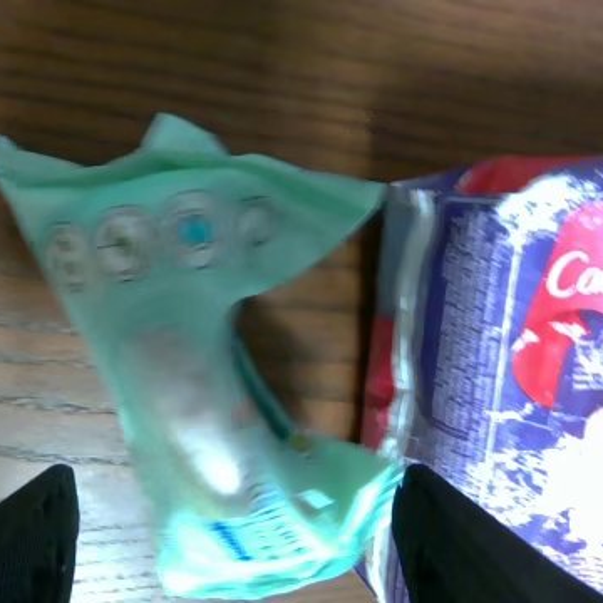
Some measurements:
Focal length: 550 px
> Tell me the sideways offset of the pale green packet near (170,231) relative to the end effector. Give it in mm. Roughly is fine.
Estimate: 12mm to the left.
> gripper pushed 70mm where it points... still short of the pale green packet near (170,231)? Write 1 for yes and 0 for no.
0
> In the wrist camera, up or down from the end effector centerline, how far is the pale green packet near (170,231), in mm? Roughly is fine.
Target offset 38mm up.
